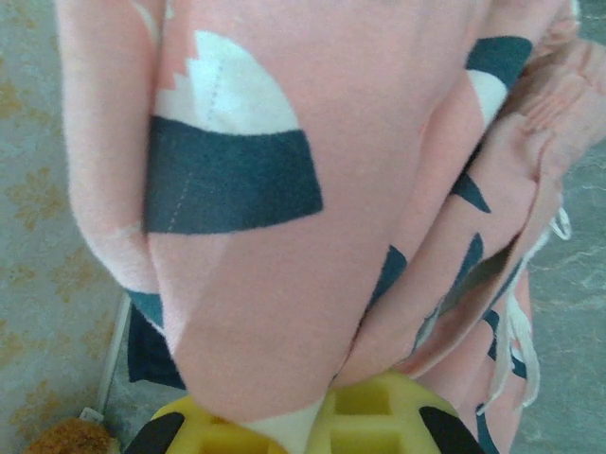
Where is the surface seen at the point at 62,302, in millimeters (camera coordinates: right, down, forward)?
(-245, 77, 382)

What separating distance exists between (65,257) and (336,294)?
0.404 meters

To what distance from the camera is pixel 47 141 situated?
339 mm

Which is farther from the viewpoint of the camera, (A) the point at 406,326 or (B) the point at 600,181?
(B) the point at 600,181

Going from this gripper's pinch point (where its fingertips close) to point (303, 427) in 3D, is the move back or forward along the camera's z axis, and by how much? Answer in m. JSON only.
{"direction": "back", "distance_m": 0.035}

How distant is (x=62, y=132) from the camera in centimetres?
35.2

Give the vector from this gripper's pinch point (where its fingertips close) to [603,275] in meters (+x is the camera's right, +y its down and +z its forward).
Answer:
(0.240, 0.003, 0.198)

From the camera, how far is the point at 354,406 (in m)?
0.071

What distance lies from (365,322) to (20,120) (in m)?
0.366

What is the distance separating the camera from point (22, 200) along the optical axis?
327 millimetres

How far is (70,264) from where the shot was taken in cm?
38.5

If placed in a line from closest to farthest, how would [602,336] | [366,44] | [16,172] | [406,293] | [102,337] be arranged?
[366,44], [406,293], [602,336], [16,172], [102,337]

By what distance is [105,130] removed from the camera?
54mm

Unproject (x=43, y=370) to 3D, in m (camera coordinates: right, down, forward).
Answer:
(-0.260, 0.145, 0.375)

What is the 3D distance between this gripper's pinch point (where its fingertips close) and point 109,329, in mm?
437

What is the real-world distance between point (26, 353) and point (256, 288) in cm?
41.0

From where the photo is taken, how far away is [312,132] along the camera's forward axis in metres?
0.051

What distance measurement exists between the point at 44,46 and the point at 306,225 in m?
0.383

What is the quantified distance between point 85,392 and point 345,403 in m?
0.475

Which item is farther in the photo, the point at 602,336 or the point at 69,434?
the point at 69,434

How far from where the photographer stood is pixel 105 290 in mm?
435

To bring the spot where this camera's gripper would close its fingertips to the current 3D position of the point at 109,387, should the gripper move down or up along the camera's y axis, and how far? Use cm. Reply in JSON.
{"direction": "down", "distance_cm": 14.1}

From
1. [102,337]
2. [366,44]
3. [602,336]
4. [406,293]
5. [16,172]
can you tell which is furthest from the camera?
[102,337]

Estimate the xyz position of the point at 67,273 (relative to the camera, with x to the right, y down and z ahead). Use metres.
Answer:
(-0.240, 0.048, 0.384)

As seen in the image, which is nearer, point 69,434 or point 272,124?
point 272,124

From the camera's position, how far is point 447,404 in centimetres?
6.3

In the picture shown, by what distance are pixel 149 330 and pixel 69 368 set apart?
4.38 inches
